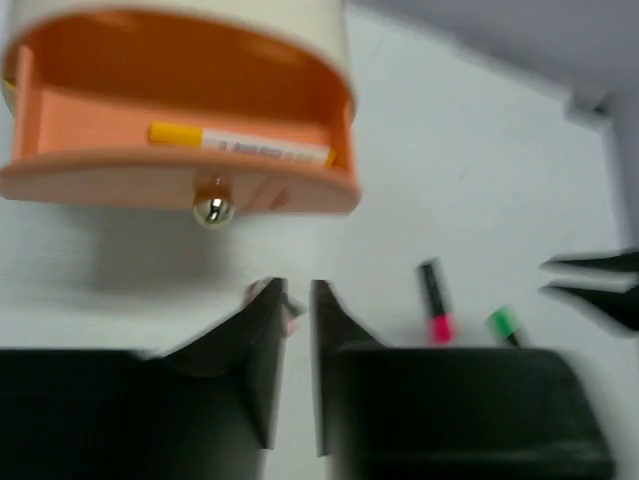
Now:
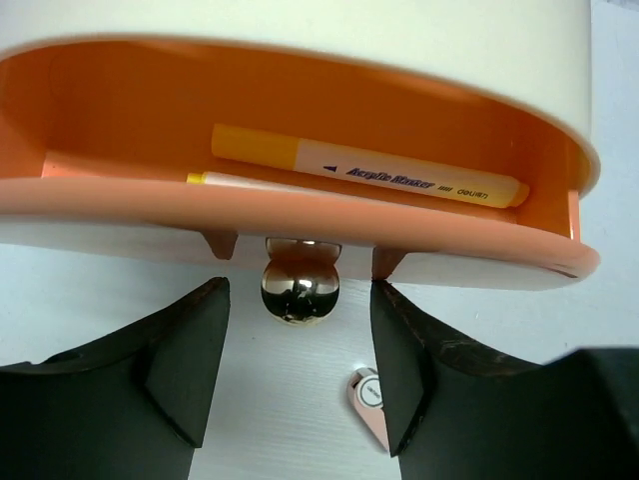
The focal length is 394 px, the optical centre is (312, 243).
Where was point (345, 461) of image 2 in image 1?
hidden
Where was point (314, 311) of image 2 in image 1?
moved
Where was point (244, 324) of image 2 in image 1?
[162, 253]
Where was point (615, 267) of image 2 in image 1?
[425, 190]
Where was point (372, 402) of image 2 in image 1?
hidden
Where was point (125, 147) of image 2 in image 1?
[88, 75]
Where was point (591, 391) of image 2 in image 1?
on the gripper
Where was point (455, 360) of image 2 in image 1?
on the gripper
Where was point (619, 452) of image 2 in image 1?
on the gripper
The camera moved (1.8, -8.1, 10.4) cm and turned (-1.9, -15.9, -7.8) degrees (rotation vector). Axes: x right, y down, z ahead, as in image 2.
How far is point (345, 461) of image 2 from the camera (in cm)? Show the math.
In image 1: hidden, so can't triangulate
Depth ≈ 31.2 cm
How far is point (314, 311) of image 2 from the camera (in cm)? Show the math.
In image 1: it moved, so can't triangulate
Depth ≈ 13.0 cm
